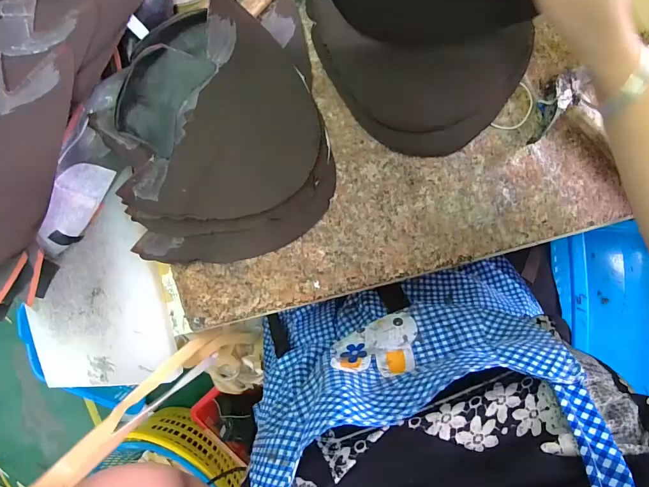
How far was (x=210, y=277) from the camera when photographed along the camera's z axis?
34.9 cm

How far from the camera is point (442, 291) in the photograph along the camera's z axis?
387 millimetres

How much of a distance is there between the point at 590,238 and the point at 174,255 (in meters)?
0.63

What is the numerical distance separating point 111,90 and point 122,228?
5.21 inches

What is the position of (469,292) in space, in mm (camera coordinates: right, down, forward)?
(147, 48, 382)

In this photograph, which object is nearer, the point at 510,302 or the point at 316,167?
the point at 316,167

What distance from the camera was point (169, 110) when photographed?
0.31 meters

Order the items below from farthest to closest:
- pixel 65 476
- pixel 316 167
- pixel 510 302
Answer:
pixel 510 302
pixel 316 167
pixel 65 476

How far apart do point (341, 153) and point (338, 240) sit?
0.242ft

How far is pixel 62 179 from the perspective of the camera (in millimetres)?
302

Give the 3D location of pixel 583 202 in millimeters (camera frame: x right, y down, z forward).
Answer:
(240, -44, 312)

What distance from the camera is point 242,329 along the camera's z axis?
0.50 metres

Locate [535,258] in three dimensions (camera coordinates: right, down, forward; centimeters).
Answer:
(24.8, 1.4, 42.0)

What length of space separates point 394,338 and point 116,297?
0.887 ft

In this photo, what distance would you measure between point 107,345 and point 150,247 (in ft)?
0.40

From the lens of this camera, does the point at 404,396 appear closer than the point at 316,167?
Yes

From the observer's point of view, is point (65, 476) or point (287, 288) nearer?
point (65, 476)

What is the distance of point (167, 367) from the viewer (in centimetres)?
33.0

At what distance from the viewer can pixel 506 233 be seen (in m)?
0.32

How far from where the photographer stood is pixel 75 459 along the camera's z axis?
0.629 ft

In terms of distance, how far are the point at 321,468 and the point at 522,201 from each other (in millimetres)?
271

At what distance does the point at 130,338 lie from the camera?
0.36 m

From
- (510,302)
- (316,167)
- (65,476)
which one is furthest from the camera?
(510,302)
